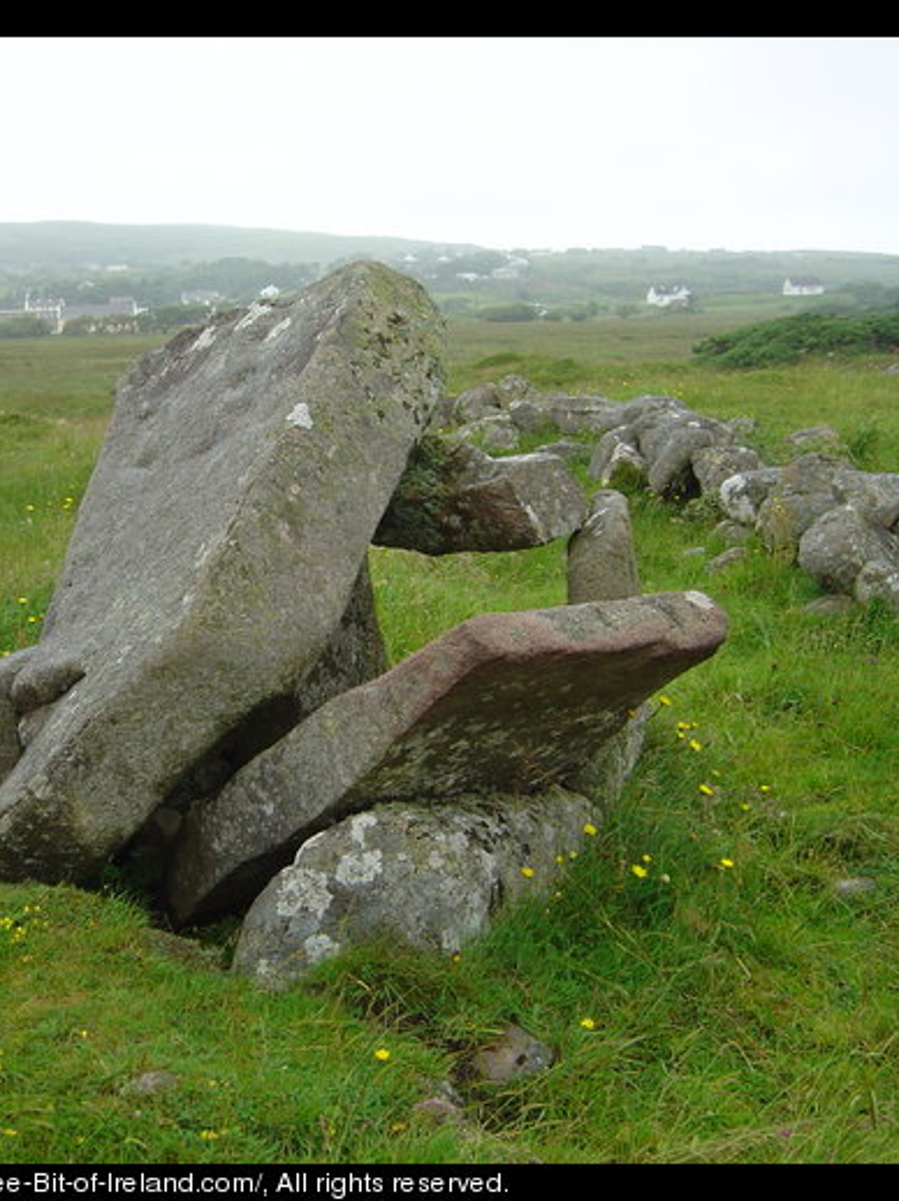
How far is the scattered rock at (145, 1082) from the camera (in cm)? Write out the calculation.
Endpoints: (119, 1091), (179, 1076)
True size: about 22.8 cm
Apparent size = sqrt((179 - 119)^2 + (1091 - 1076)^2) = 62 px
Focal length: about 1150 px
Depth = focal length * true size / apparent size = 1150 * 22.8 / 62 = 422.9 cm
